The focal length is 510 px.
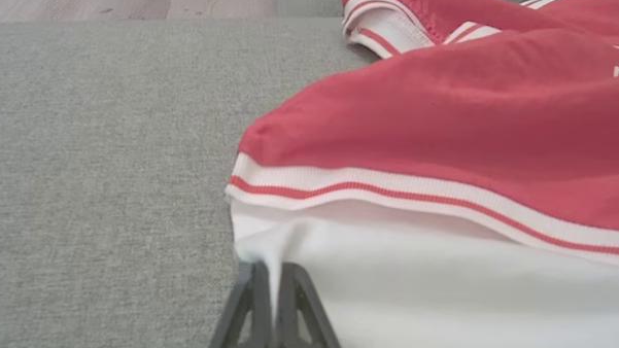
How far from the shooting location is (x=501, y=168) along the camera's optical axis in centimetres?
17.9

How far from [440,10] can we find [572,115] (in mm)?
119

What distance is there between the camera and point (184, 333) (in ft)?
0.44

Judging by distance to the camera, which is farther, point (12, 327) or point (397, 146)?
point (397, 146)

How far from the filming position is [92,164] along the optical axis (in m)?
0.19

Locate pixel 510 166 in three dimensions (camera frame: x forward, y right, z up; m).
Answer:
(0.180, 0.069, 0.002)

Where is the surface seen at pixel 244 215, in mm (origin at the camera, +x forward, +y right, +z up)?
(163, -21, -14)

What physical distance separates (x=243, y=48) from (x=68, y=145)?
0.12m

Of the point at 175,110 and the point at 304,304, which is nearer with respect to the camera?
the point at 304,304

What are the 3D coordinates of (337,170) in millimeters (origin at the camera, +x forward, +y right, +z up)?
(173, 9, 1)

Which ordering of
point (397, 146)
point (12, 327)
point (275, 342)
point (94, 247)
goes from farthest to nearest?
point (397, 146) → point (94, 247) → point (12, 327) → point (275, 342)

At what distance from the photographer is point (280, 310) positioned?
0.09 meters

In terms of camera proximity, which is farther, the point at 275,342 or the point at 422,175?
the point at 422,175

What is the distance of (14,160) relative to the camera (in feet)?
0.62

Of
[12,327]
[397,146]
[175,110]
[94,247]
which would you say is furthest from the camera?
[175,110]

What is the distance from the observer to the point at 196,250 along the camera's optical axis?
6.18 inches

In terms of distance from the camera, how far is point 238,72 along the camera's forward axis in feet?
0.84

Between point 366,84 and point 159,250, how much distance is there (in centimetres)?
8.7

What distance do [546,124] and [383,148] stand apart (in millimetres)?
57

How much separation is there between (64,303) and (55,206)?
44 millimetres

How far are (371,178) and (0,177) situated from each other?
5.36 inches

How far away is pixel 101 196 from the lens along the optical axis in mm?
174

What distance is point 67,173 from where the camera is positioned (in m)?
0.18
